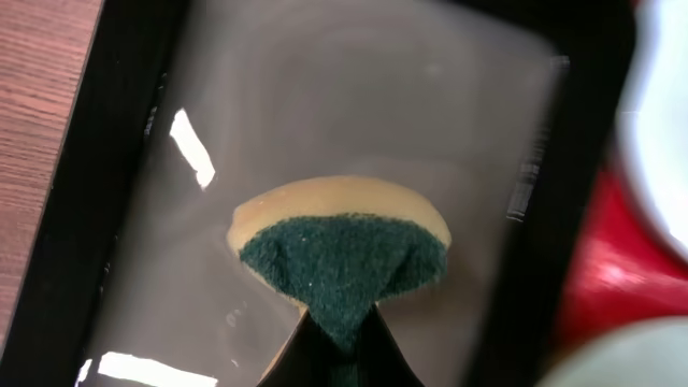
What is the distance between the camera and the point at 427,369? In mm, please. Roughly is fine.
Approximately 167mm.

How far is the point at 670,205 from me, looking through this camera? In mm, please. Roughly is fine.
Approximately 172mm.

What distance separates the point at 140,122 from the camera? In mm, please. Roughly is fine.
Approximately 147mm.

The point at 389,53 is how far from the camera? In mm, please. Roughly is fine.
Approximately 161mm.

